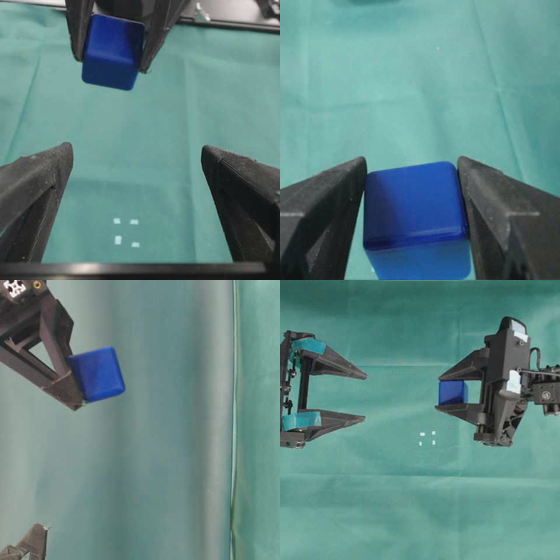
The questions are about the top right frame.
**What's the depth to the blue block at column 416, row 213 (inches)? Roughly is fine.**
5 in

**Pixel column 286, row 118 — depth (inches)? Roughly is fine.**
17 in

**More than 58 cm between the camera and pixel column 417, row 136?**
No

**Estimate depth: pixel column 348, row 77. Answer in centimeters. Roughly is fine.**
46 cm

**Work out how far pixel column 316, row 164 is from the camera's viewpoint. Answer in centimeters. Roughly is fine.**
41 cm

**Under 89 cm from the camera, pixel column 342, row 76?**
Yes

